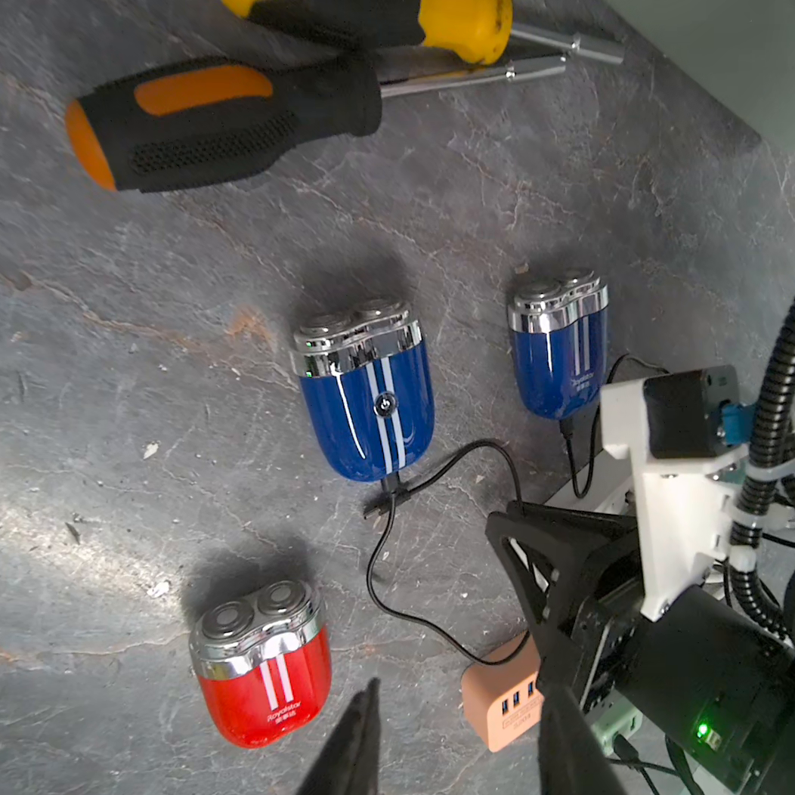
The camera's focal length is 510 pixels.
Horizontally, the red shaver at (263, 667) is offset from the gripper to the left.
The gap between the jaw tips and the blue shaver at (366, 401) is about 13.2 centimeters.
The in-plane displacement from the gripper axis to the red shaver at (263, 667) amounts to 8.2 centimeters to the left and 9.1 centimeters down.
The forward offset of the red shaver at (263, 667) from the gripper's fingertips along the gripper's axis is 9.0 centimeters.
